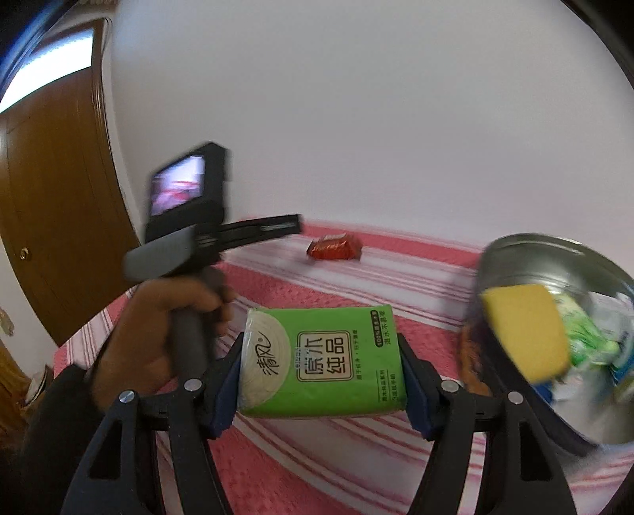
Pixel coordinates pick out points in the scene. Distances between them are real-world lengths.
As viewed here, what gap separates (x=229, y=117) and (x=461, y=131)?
1.550 feet

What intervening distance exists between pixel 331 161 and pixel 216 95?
34.3cm

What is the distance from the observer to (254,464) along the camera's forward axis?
13.6cm

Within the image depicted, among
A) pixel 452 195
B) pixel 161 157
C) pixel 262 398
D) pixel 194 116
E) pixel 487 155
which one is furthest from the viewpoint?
pixel 161 157

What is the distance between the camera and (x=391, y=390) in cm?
8.7

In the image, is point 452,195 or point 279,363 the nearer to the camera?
point 279,363

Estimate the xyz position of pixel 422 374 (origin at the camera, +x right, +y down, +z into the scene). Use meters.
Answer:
(0.040, 0.040, 0.082)

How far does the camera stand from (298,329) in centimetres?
10.1

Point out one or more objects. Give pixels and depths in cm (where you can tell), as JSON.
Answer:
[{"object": "metal bowl", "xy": [555, 258]}, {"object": "yellow sponge", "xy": [527, 333]}, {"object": "green tissue pack", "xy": [323, 361], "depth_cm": 9.4}, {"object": "brown wooden door", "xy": [52, 198]}, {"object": "red-and-white striped cloth", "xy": [317, 468], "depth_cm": 13.2}, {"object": "red foil snack packet", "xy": [335, 248]}]

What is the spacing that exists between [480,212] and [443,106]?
171 mm

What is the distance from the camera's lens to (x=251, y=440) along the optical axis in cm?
15.4

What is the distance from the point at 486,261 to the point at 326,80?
361 millimetres

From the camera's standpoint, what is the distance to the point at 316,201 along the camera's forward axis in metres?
0.470

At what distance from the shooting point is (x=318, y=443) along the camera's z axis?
0.487ft

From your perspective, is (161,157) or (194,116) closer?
(194,116)

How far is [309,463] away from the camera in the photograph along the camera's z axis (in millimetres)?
135

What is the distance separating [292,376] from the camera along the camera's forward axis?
8.9 cm

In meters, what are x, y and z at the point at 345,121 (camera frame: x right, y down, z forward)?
(0.044, -0.247, 0.344)
